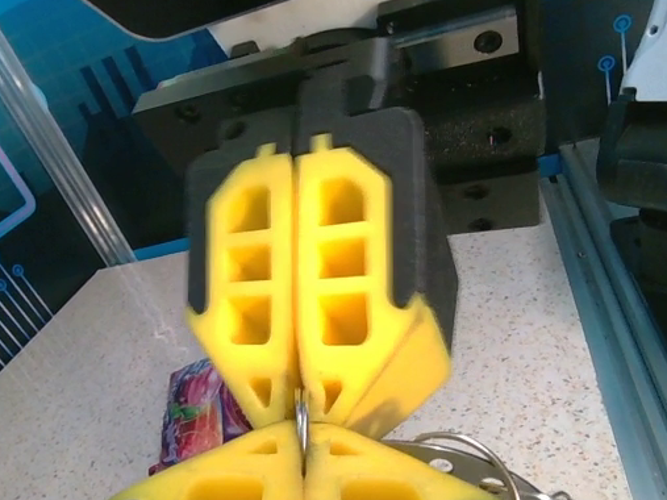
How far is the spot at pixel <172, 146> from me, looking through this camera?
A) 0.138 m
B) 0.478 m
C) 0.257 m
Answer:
A
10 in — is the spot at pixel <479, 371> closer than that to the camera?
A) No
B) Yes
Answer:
A
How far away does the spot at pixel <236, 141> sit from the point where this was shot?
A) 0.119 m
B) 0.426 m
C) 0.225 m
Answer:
A
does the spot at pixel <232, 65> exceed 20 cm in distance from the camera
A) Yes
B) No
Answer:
B
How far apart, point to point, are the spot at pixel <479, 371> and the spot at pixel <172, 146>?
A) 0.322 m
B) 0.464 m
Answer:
A
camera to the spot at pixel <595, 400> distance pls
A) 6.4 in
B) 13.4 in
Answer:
B
